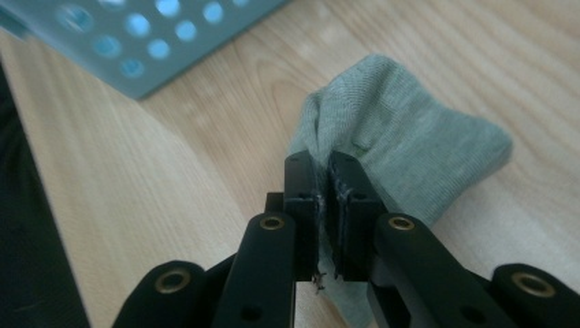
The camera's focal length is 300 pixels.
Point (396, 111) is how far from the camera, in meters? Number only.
0.107
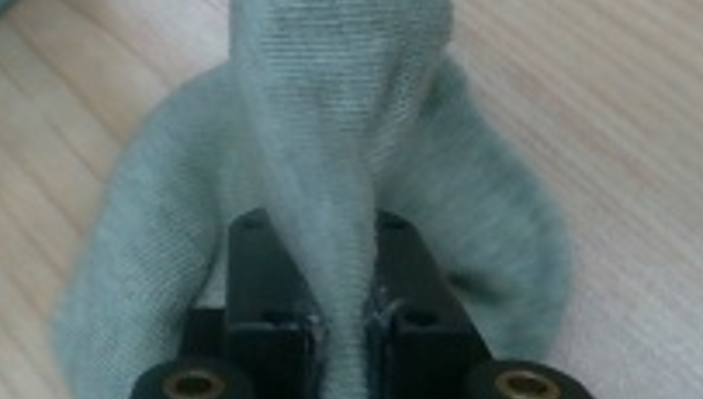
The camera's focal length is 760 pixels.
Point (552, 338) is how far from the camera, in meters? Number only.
0.108
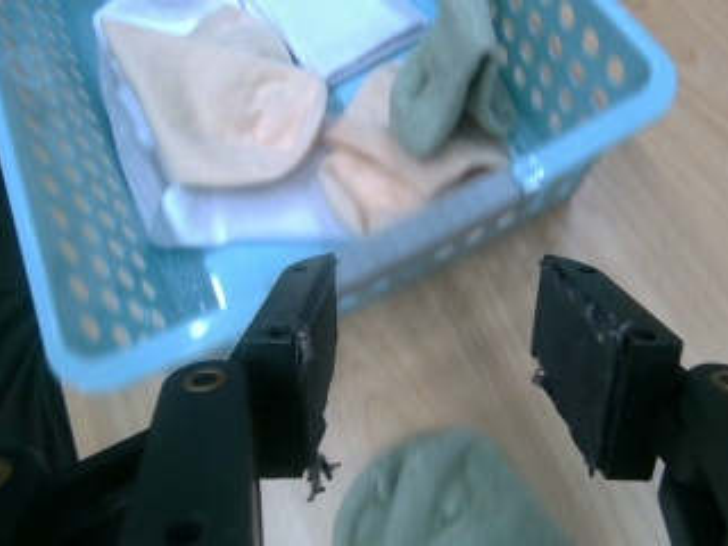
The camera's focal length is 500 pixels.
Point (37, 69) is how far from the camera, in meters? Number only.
0.222
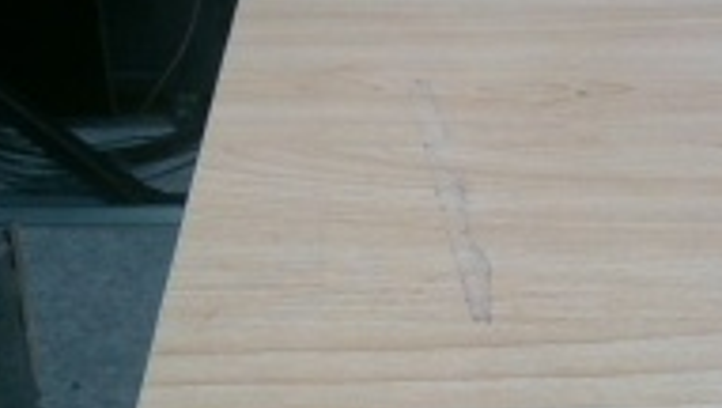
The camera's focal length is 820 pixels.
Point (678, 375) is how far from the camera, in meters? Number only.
0.201
